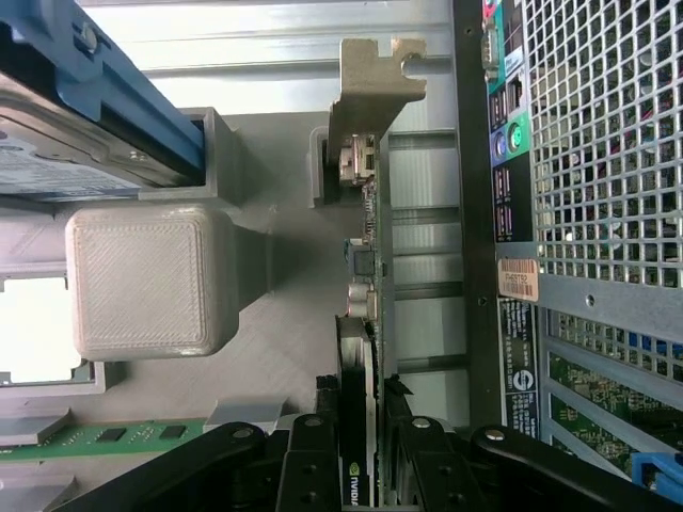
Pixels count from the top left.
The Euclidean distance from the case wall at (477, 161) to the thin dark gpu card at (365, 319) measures 10.7cm.
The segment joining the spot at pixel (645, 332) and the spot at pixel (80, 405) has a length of 24.6cm.
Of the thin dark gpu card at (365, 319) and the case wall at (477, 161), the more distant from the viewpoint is the case wall.
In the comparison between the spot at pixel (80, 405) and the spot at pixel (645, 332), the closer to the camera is the spot at pixel (645, 332).
